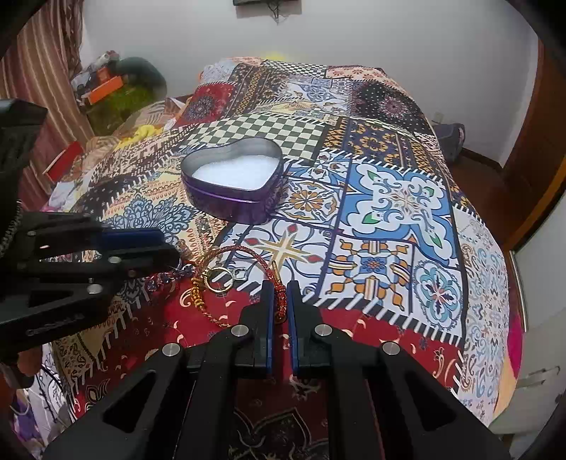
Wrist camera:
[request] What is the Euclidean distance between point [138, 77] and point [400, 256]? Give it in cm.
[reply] 188.8
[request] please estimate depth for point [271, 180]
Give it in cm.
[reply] 17.1
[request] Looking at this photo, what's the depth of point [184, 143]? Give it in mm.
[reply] 301
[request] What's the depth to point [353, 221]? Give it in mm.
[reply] 183
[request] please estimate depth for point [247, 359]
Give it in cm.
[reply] 6.5
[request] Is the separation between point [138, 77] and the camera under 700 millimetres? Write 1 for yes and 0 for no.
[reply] 0
